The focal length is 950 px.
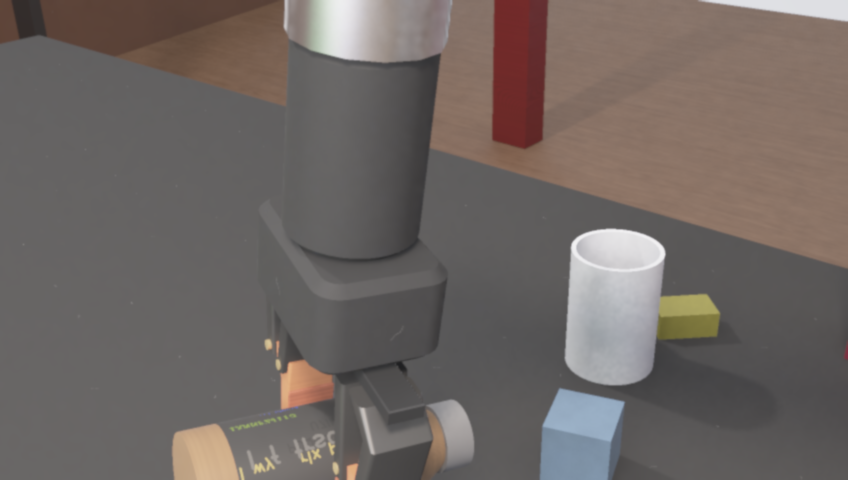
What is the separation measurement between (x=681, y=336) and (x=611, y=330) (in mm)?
101

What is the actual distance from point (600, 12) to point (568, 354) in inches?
183.97

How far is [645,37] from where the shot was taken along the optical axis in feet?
15.216

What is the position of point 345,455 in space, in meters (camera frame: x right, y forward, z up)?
(-0.029, 0.349, -0.079)

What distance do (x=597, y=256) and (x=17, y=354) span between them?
45.2cm

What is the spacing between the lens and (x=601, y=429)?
0.576 m

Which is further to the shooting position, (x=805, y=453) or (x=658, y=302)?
(x=658, y=302)

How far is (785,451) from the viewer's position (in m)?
0.619

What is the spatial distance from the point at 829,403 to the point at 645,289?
0.501 ft

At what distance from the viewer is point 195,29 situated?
4.940m

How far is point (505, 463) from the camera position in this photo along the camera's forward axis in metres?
0.613

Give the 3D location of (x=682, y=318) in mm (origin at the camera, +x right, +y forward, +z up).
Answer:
(199, 734, -61)

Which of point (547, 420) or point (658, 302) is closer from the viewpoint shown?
point (547, 420)

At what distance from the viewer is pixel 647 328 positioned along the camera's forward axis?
675 mm

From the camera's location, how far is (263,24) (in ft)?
16.435

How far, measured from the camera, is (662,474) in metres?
0.601

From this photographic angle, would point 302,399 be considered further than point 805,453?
No

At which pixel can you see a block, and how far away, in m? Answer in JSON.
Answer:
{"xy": [687, 317], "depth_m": 0.734}
